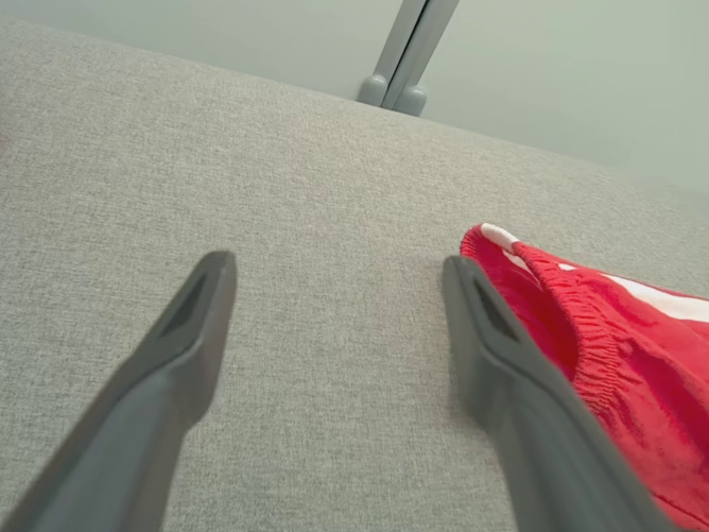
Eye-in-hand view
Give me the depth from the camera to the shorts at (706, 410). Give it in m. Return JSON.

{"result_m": 0.241}

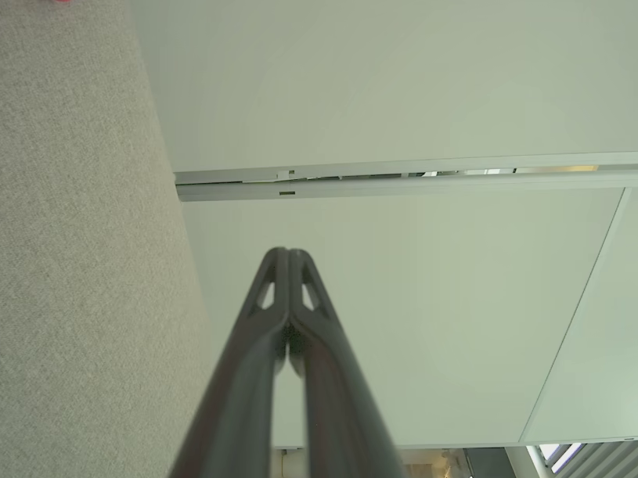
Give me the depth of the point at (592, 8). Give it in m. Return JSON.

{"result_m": 0.666}

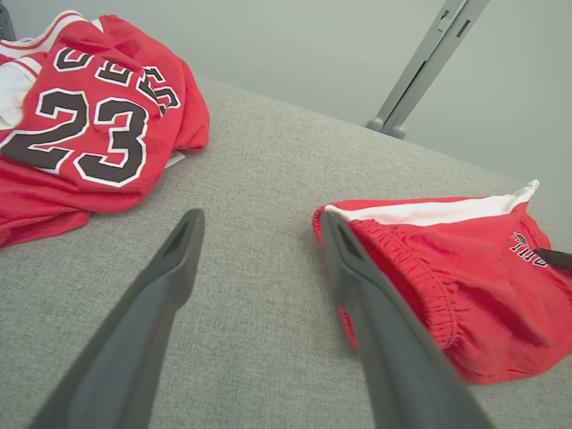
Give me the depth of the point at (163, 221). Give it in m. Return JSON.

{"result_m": 0.207}

